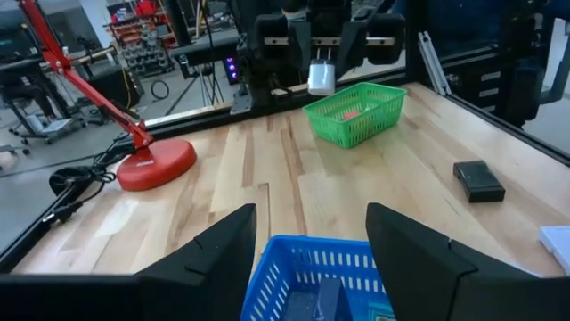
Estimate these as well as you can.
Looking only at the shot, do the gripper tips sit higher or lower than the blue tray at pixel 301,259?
Higher.

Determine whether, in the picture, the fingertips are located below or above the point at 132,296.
Above.

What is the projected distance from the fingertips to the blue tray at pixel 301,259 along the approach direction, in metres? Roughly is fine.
0.12 m.

